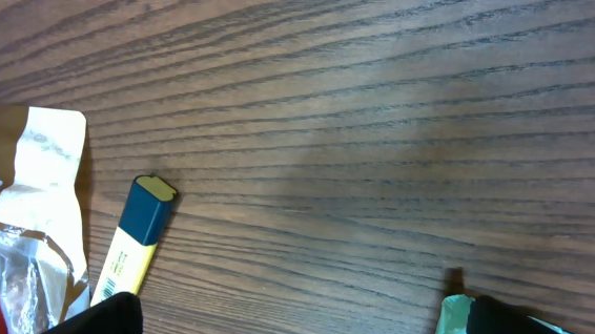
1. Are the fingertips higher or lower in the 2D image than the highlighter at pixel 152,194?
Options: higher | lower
lower
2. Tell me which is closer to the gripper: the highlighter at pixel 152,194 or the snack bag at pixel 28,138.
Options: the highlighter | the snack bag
the highlighter
